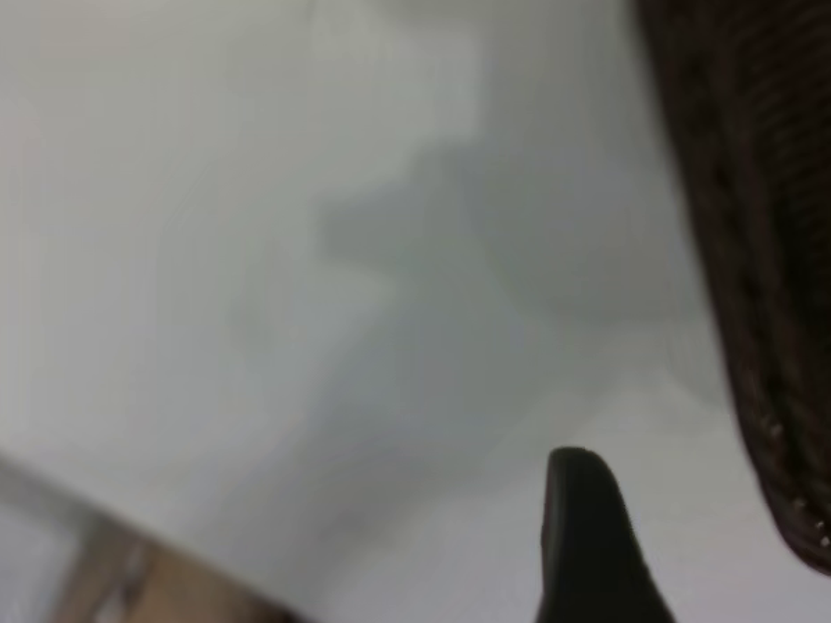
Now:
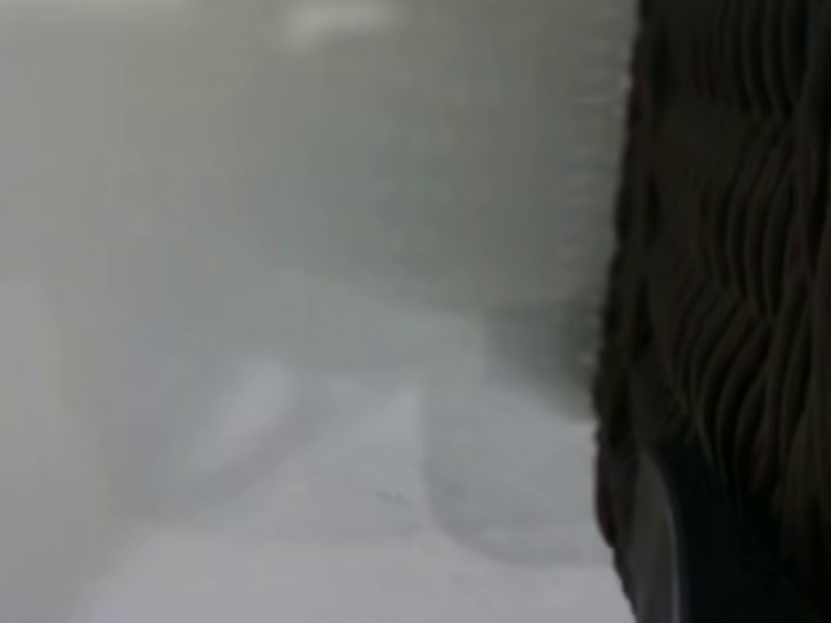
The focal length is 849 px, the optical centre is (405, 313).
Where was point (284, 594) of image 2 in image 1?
[635, 417]
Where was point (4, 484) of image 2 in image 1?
[497, 259]
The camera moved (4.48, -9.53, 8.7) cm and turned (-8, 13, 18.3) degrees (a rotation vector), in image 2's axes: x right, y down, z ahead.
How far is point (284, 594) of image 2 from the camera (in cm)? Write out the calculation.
Match in image 1: (635, 417)
Lens distortion: small
Corrected for the turn = (635, 417) rotated by (8, -13, -18.3) degrees = (441, 253)
Parallax in y = 253 - 594 = -341 px
Pixels from centre = 253 - 313 = -60 px
Depth = (focal length * move down - pixels from centre * move ahead) / parallax = (849 * (-9.53) - (-60) * 8.7) / (-341) = (-8090.97 - (-522)) / (-341) = -7568.97 / (-341) = 22.2 cm
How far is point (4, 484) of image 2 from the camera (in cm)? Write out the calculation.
Match in image 1: (497, 259)
Lens distortion: small
Corrected for the turn = (497, 259) rotated by (8, -13, -18.3) degrees = (265, 143)
Parallax in y = 143 - 484 = -341 px
Pixels from centre = 143 - 313 = -170 px
Depth = (focal length * move down - pixels from centre * move ahead) / parallax = (849 * (-9.53) - (-170) * 8.7) / (-341) = (-8090.97 - (-1479)) / (-341) = -6611.97 / (-341) = 19.4 cm
